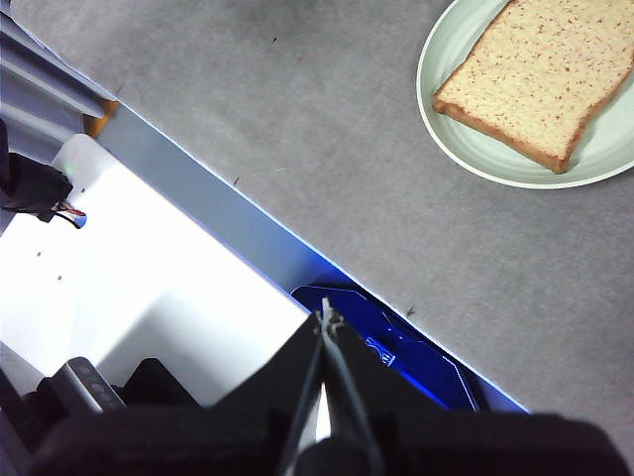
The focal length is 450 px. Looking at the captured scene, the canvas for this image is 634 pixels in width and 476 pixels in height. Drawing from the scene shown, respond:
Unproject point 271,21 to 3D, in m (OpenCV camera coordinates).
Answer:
(-0.056, -0.229, 0.478)

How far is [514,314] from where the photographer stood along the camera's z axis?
0.33 meters

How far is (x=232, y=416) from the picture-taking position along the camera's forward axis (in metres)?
0.06

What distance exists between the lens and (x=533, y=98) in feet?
1.12

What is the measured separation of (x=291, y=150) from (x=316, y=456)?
38.0cm

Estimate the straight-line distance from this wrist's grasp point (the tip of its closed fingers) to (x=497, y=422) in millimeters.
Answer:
80

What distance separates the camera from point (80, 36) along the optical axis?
0.59 meters

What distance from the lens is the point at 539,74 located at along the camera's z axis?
0.34 m

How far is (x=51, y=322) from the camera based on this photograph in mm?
504

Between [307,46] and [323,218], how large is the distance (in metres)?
0.18

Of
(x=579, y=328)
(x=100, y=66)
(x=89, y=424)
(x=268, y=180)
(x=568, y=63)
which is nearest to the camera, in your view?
(x=89, y=424)

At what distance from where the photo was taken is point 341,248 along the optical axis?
394 millimetres

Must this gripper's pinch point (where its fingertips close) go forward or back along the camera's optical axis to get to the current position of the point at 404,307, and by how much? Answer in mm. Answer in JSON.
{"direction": "forward", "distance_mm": 230}

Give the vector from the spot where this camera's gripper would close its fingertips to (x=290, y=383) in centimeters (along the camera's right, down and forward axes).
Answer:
(-0.7, 0.3, -4.6)

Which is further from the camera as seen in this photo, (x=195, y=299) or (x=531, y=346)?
(x=195, y=299)

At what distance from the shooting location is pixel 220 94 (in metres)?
0.48

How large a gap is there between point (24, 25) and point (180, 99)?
1.137 feet

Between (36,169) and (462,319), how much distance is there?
0.46m

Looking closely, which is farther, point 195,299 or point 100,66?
point 100,66

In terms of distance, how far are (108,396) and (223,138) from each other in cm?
26.4

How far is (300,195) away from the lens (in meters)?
0.42

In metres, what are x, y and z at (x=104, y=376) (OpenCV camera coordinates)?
(-0.229, 0.145, 0.466)

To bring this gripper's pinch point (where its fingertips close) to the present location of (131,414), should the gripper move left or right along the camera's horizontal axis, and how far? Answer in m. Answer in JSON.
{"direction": "left", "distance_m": 0.024}

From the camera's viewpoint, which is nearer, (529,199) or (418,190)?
(529,199)

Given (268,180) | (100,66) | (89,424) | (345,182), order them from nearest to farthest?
(89,424)
(345,182)
(268,180)
(100,66)

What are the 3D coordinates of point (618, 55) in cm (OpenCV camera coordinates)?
(21.6, -13.3, 32.8)

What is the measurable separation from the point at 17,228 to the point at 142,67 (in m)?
0.25
